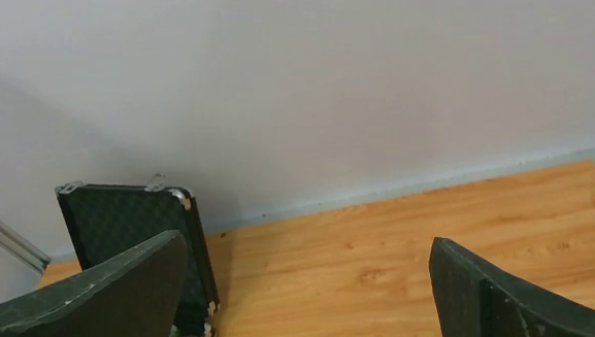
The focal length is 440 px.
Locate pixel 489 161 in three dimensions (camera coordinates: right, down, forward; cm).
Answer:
(32.2, -1.2, 72.3)

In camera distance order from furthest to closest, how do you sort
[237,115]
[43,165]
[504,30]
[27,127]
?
[43,165] → [27,127] → [237,115] → [504,30]

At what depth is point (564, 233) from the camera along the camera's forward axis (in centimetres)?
59.5

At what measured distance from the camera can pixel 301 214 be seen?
2.687 ft

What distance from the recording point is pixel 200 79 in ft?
2.235

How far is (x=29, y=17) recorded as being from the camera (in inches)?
25.30

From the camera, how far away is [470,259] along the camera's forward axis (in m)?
0.110

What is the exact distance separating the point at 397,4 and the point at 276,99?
22.5 cm

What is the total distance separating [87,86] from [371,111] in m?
0.443

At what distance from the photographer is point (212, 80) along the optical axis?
67.9 cm

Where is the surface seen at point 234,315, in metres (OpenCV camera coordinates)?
(-0.101, 0.239, 0.714)

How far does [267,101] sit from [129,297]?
59.9 centimetres

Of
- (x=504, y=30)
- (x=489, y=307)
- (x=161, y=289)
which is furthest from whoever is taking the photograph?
(x=504, y=30)

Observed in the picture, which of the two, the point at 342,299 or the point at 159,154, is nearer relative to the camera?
the point at 342,299

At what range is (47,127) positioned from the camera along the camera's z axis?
0.775 meters

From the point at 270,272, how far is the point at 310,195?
0.162m

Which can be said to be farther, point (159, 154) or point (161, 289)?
point (159, 154)

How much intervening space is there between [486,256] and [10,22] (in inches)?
29.58

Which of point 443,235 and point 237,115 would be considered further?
point 237,115

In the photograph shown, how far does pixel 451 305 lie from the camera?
0.386 ft

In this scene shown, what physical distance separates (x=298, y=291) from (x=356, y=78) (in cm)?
34.1

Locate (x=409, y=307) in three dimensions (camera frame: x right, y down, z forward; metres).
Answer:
(0.159, 0.196, 0.606)

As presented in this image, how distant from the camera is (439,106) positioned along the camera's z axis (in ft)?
2.186
